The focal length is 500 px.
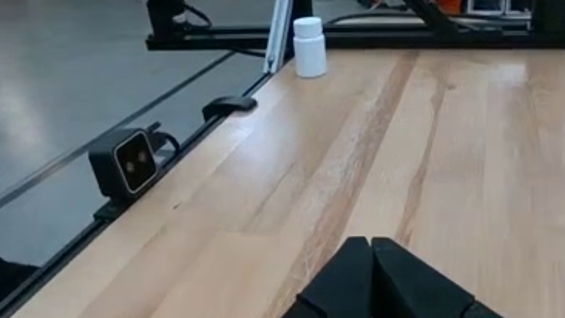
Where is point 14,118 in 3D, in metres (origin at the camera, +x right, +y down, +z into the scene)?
(-1.484, -0.226, 2.874)

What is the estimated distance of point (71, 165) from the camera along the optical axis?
7.417ft

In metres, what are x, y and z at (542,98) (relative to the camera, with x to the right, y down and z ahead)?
(0.281, -0.066, 0.520)

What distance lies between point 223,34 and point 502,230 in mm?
624

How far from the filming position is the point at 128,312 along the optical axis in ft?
1.026

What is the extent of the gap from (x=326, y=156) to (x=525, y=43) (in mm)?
391

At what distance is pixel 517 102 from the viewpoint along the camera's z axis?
516 millimetres

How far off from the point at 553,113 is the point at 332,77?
274 mm

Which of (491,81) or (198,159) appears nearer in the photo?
(198,159)

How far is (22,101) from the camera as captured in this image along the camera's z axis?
3.092 metres

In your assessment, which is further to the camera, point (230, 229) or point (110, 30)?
point (110, 30)

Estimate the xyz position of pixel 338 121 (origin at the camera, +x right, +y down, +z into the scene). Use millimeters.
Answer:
(61, -40, 531)

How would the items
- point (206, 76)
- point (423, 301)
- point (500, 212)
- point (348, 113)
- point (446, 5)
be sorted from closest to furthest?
point (423, 301) < point (500, 212) < point (348, 113) < point (446, 5) < point (206, 76)

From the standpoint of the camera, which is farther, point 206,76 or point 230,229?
point 206,76

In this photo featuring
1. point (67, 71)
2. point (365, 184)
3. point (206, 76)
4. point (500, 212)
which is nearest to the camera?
point (500, 212)

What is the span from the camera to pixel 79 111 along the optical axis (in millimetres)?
2840

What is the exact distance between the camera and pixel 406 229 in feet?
1.150

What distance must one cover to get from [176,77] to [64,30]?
1967 mm

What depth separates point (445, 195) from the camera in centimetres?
38.2

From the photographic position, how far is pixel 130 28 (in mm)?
4415

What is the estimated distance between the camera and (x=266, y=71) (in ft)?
2.298

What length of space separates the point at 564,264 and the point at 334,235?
150mm

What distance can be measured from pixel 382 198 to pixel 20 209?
1939 millimetres
